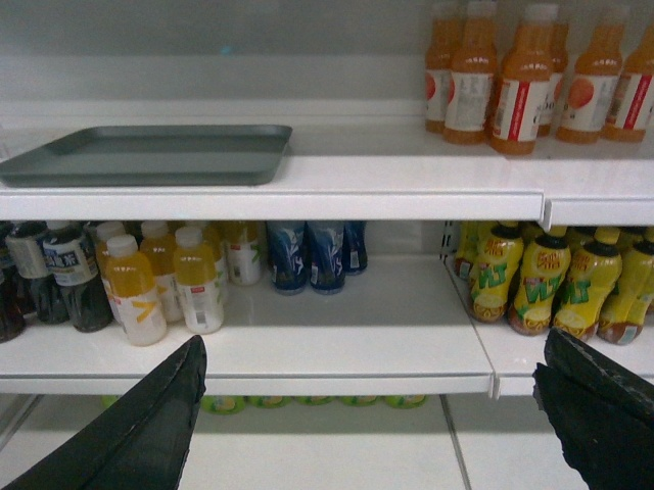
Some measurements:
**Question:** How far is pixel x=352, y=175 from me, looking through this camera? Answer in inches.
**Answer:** 20.3 in.

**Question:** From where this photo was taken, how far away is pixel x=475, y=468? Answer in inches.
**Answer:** 29.7 in.

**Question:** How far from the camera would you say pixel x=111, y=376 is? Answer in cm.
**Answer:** 61.8 cm.

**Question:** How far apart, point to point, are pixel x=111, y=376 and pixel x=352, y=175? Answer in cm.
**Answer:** 47.2 cm.

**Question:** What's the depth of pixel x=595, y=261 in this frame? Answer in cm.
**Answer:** 60.0 cm.

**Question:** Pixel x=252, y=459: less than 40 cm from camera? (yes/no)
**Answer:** No.

